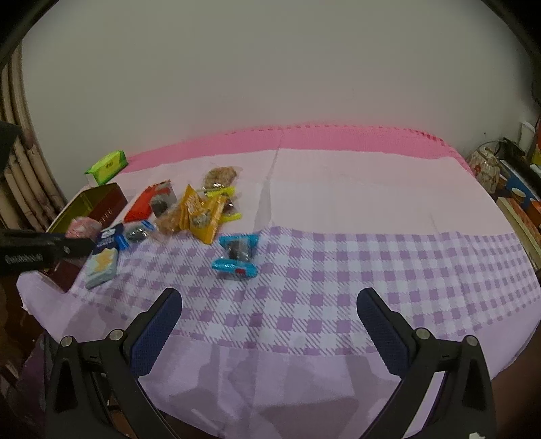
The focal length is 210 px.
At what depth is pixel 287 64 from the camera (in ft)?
1.31

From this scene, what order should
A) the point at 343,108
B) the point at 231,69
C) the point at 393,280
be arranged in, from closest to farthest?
the point at 393,280 → the point at 231,69 → the point at 343,108

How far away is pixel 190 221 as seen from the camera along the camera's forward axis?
0.808 ft

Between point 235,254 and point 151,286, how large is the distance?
0.11 metres

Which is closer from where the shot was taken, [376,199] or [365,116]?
[376,199]

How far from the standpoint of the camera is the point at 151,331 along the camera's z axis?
0.222ft

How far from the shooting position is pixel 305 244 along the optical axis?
0.23 meters

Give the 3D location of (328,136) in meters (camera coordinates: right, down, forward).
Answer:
(0.140, -0.224, 0.452)

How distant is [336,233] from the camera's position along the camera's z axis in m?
0.24

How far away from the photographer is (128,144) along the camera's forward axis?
0.57m

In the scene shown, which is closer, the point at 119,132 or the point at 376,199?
the point at 376,199

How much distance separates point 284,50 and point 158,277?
0.55 metres

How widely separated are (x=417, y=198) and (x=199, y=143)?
537 mm

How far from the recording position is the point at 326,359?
13.9cm

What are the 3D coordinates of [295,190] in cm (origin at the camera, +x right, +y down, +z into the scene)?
(3.8, -5.9, 30.7)

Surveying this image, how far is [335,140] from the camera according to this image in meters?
0.43

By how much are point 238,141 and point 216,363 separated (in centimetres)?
47.8

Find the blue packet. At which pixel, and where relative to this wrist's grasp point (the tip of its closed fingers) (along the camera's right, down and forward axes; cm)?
(237, 255), offset (-3.4, -1.0, 7.9)
